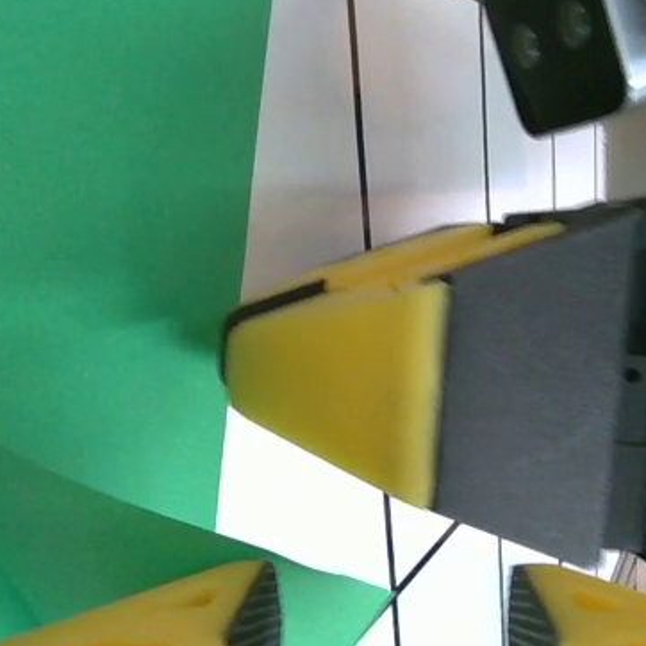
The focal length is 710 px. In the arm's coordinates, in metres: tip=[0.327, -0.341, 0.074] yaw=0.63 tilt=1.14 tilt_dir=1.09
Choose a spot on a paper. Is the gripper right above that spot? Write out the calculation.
Paper: pixel (31, 173)
Spot straight below the gripper: (78, 527)
Error right in the image ≈ -0.008 m
Error up in the image ≈ 0.059 m
Image right, in the arm's axes = (cos(yaw), sin(yaw)) = (cos(0.63), sin(0.63)) = (0.808, 0.589)
Image up, in the arm's axes = (-sin(yaw), cos(yaw)) = (-0.589, 0.808)
Move = error right × image right + error up × image up = -0.008 × (0.808, 0.589) + 0.059 × (-0.589, 0.808) = (-0.041, 0.043) m
New position = tip + move = (0.327, -0.341) + (-0.041, 0.043) = (0.286, -0.298) m
Length of the move = √((-0.041)² + 0.043²) = 0.059 m
Lined up (within 0.02 m)? 0.059 ≥ 0.02, so no
